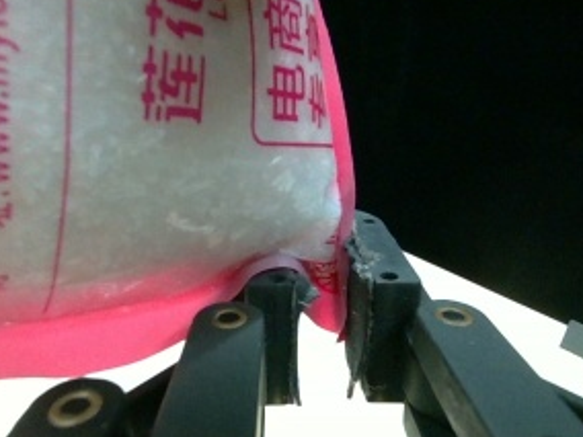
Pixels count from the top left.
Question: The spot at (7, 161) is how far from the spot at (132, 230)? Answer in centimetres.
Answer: 2.1 centimetres.

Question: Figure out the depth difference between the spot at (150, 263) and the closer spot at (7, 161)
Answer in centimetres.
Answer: 2.1 centimetres.

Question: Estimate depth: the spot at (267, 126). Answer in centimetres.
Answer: 7.5 centimetres.

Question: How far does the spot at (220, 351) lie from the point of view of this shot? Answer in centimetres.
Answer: 6.3 centimetres.

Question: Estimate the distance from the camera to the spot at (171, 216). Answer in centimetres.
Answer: 7.2 centimetres.

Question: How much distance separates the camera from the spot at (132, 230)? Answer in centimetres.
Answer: 7.0 centimetres.

